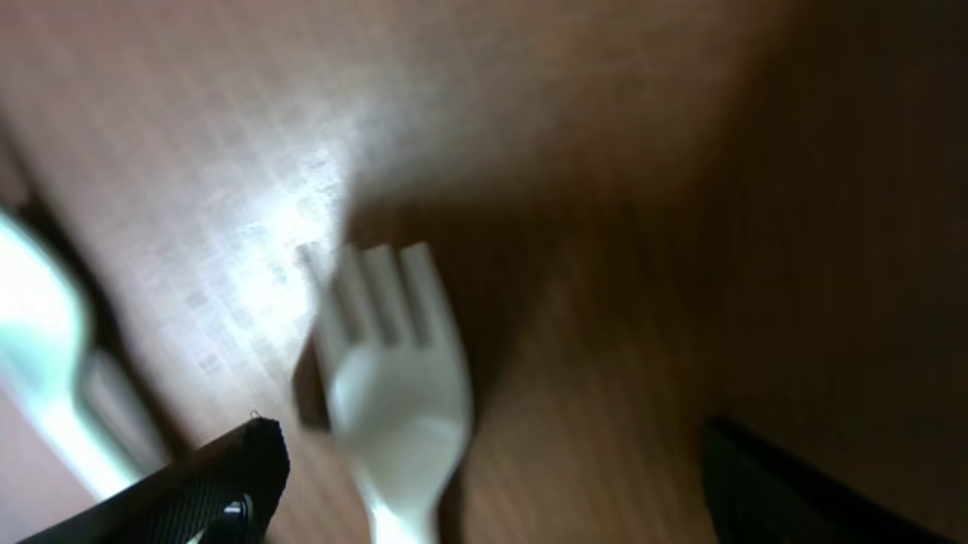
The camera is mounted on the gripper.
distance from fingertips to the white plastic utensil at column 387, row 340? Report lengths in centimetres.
2.8 cm.
